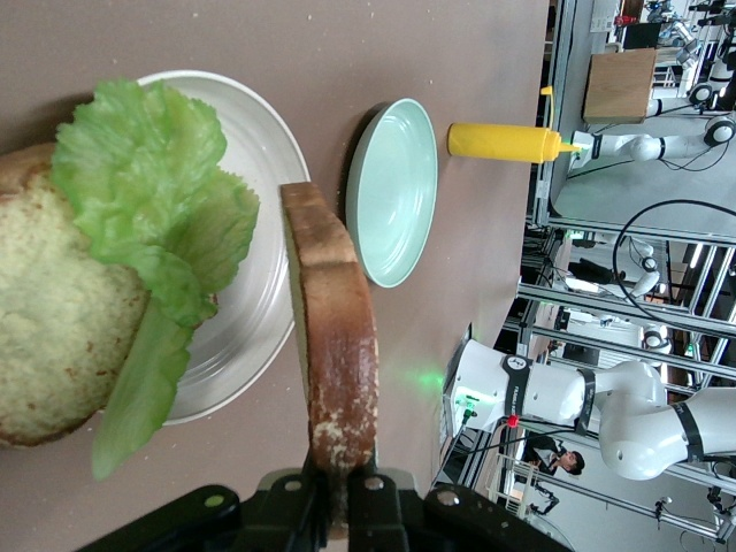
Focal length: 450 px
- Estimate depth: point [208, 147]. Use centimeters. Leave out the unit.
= 20.8
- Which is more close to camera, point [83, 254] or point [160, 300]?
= point [83, 254]
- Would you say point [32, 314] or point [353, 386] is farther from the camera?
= point [32, 314]
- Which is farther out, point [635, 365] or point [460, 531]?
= point [635, 365]
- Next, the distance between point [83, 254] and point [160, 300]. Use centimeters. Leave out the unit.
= 3.7
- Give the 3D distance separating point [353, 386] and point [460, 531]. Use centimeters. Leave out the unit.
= 4.1
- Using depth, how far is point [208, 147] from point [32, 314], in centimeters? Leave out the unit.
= 10.1
